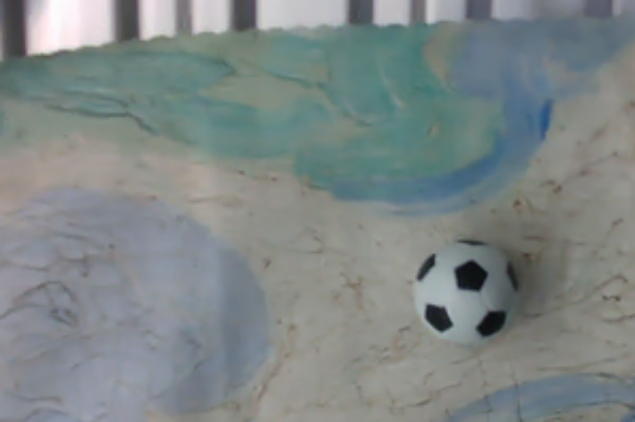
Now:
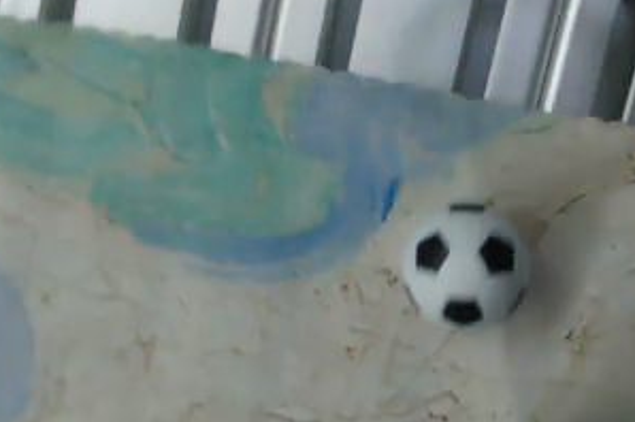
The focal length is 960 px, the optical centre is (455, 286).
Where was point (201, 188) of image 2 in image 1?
[384, 143]
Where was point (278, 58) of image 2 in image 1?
[432, 21]
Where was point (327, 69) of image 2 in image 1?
[474, 20]
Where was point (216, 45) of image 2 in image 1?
[379, 21]
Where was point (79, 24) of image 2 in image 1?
[264, 27]
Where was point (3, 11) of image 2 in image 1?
[198, 30]
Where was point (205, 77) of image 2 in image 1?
[374, 50]
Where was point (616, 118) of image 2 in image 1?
out of view
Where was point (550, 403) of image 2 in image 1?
out of view
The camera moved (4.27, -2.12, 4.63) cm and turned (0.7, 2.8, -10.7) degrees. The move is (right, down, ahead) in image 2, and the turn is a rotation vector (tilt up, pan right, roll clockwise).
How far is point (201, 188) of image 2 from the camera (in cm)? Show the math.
Match in image 1: (384, 143)
Lens distortion: small
Corrected for the turn = (384, 143) rotated by (-0.7, -2.8, 10.7) degrees = (364, 139)
Disparity in x = 364 - 201 = 163 px
Pixels from centre = 364 - 455 = -91 px
Depth = (focal length * move right - pixels from centre * move ahead) / disparity = (960 * 4.27 - (-91) * 4.63) / 163 = (4099.2 - (-421.33)) / 163 = 4520.53 / 163 = 27.7 cm
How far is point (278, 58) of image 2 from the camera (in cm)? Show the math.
Match in image 1: (432, 21)
Lens distortion: small
Corrected for the turn = (432, 21) rotated by (-0.7, -2.8, 10.7) degrees = (434, 29)
Disparity in x = 434 - 278 = 156 px
Pixels from centre = 434 - 455 = -21 px
Depth = (focal length * move right - pixels from centre * move ahead) / disparity = (960 * 4.27 - (-21) * 4.63) / 156 = (4099.2 - (-97.23)) / 156 = 4196.43 / 156 = 26.9 cm
